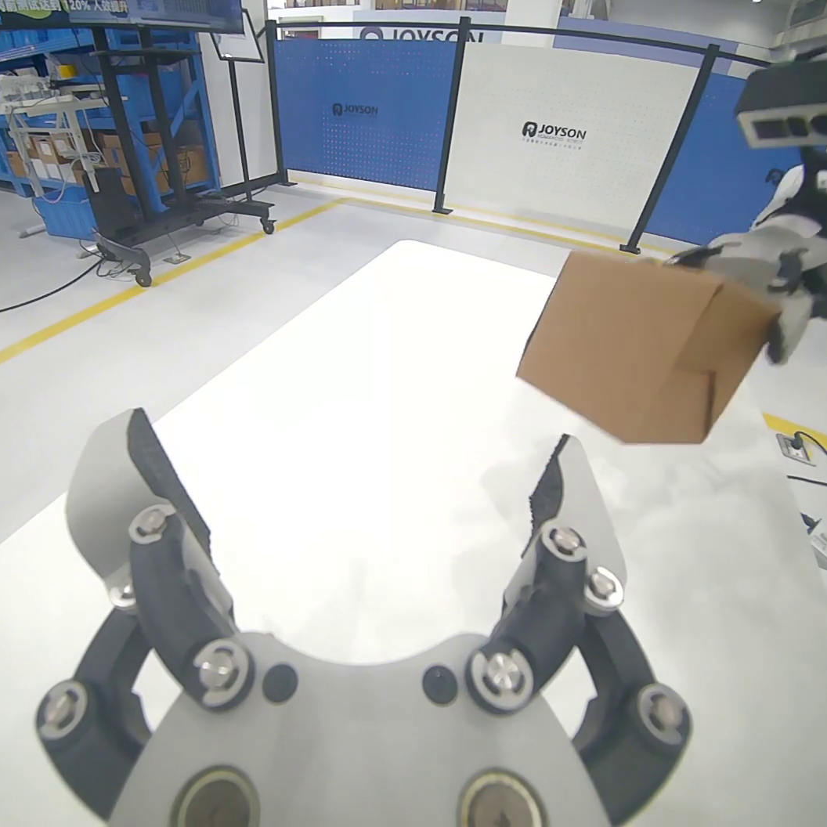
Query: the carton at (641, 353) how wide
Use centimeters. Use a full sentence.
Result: The span of the carton at (641, 353) from edge to edge is 11.4 cm.
